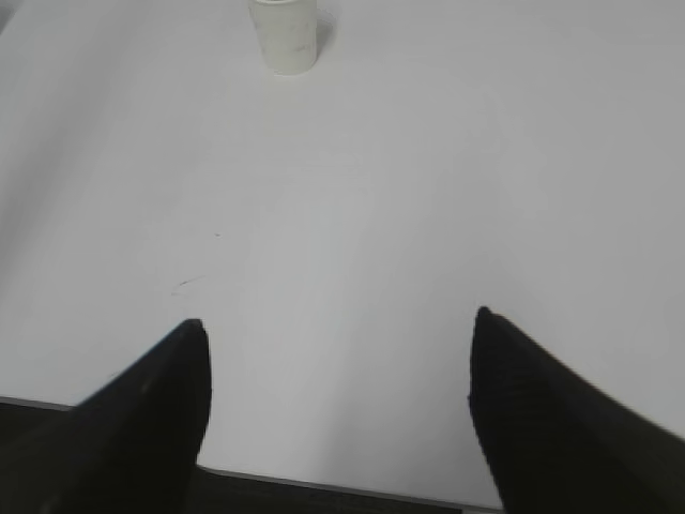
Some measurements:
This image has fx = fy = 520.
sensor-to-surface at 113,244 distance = 409 millimetres
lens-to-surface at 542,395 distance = 87 millimetres
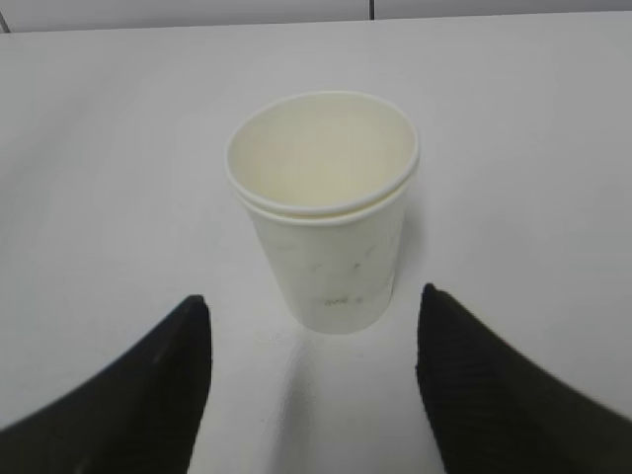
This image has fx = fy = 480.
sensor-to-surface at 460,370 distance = 97 millimetres
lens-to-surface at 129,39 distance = 482 millimetres
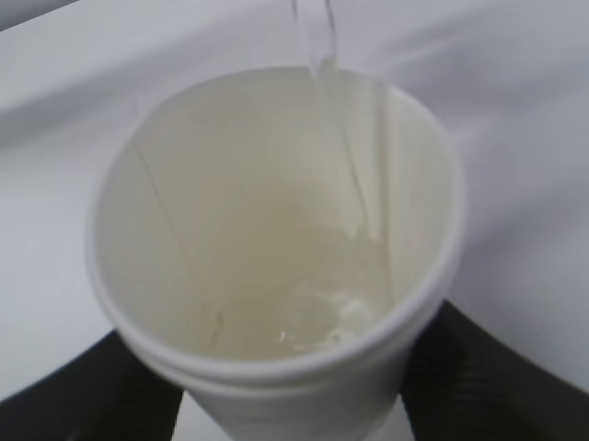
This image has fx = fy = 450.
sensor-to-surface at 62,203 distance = 297 millimetres
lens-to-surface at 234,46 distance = 402 millimetres
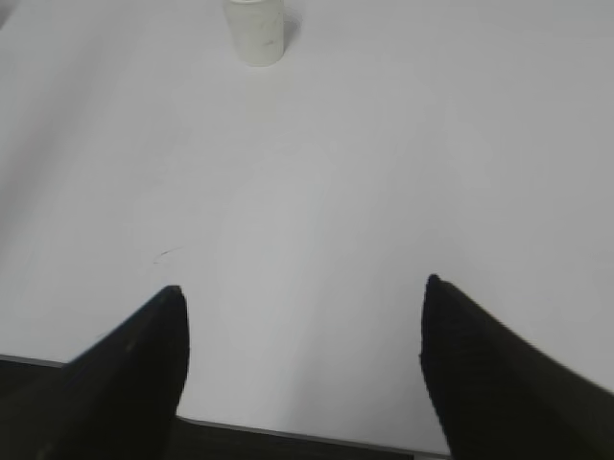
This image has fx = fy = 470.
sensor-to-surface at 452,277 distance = 368 millimetres
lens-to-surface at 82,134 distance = 467 millimetres
